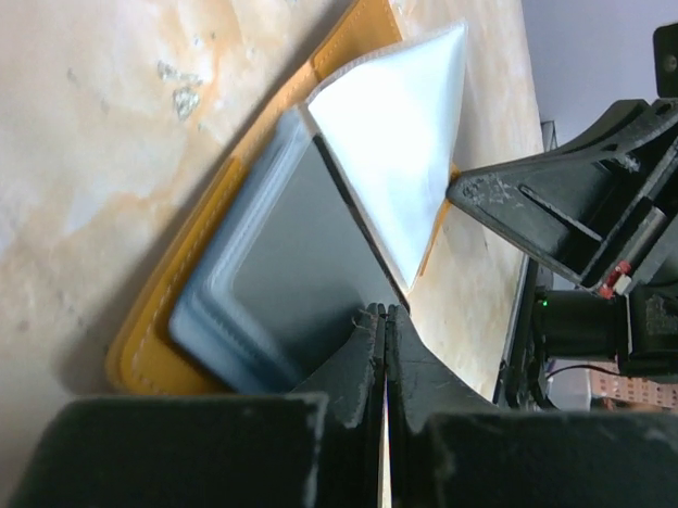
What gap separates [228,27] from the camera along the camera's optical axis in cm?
12.2

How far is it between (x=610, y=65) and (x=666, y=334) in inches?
14.19

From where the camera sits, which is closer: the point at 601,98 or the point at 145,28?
the point at 145,28

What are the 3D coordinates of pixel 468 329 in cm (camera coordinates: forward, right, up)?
(27.6, 7.8, -4.5)

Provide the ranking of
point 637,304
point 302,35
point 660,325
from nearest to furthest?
point 302,35, point 660,325, point 637,304

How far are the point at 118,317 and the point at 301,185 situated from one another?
5.3cm

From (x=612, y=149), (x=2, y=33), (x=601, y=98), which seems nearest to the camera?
(x=2, y=33)

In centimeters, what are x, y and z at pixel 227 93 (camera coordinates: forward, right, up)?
(12.0, -2.8, 4.0)

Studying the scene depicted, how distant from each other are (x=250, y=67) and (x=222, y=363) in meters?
0.077

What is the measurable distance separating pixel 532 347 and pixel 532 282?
0.196ft

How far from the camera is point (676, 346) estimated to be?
1.007 feet

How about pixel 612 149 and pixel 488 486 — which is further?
pixel 612 149

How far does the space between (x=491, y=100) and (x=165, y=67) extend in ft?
0.944

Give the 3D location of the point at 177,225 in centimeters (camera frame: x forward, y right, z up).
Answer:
(10.7, -3.5, 0.6)

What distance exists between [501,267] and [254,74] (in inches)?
10.54

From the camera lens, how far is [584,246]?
225 mm

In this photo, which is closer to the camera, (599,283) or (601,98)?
(599,283)

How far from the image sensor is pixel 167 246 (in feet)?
0.343

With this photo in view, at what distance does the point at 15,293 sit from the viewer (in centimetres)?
8.1

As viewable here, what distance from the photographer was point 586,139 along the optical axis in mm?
234

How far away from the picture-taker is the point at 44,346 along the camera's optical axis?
8.4cm

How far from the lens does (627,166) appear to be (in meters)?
0.212

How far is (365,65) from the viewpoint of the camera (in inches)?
5.59
